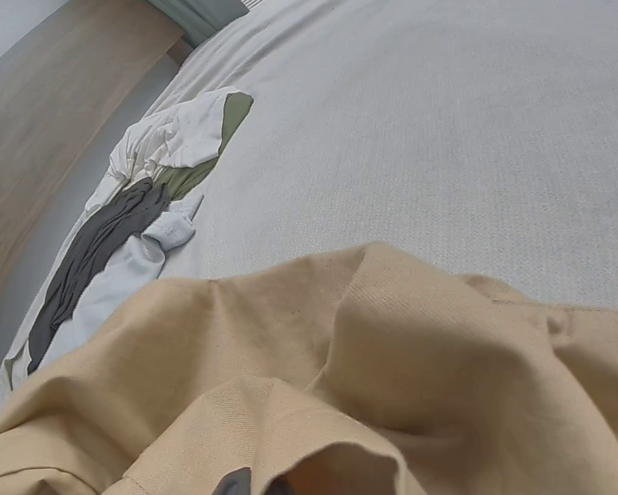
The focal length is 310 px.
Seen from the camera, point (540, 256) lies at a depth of 127 millimeters.
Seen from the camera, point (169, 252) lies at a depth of 314 millimeters.
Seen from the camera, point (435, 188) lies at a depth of 178 millimeters.
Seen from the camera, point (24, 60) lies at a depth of 642 millimeters.
